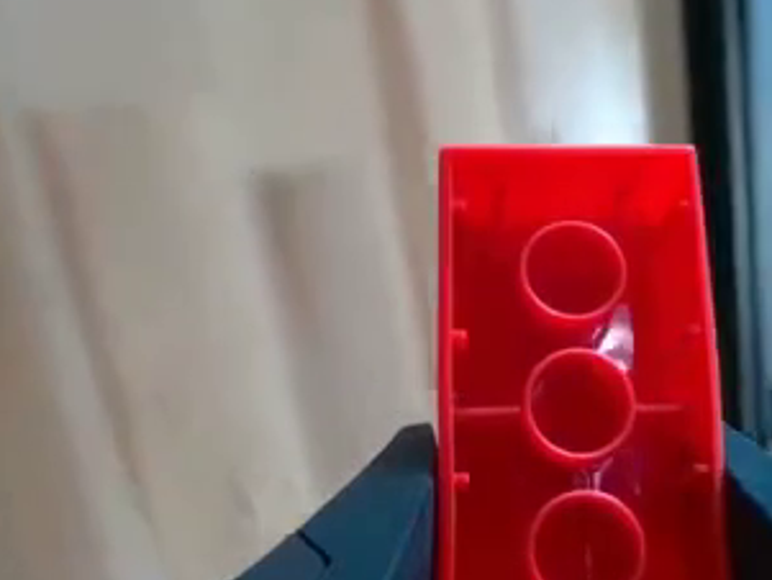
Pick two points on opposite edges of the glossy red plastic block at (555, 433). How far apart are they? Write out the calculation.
Physical span ~ 3.1 cm
Opposite edges: (439, 433), (719, 433)
Apparent span = 719 - 439 = 280 px
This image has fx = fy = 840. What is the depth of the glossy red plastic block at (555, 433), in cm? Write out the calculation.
Distance from the camera = focal length * physical span / apparent span = 840 * 3.1 / 280 = 9.3 cm
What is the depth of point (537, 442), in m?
0.09
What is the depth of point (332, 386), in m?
0.24
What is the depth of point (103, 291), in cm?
19.2
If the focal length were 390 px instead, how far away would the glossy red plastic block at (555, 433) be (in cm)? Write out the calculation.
Distance from the camera = focal length * physical span / apparent span = 390 * 3.1 / 280 = 4.3 cm
